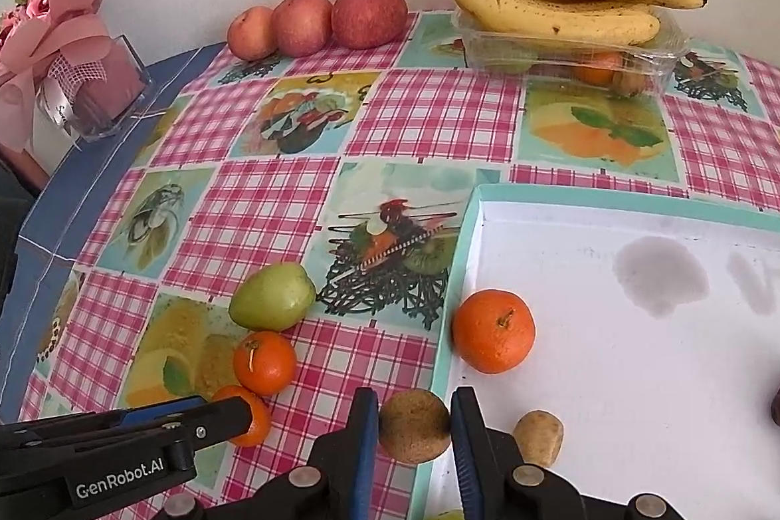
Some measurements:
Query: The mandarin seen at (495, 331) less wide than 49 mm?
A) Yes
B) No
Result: A
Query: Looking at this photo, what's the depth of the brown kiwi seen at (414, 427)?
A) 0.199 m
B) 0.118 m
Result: B
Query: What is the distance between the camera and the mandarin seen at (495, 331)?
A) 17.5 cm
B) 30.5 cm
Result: A
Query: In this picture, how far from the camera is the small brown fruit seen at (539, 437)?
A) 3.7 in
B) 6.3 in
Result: B
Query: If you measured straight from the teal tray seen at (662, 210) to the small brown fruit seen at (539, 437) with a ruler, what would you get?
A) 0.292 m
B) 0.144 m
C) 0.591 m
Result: B
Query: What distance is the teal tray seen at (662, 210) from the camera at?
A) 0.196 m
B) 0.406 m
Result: A
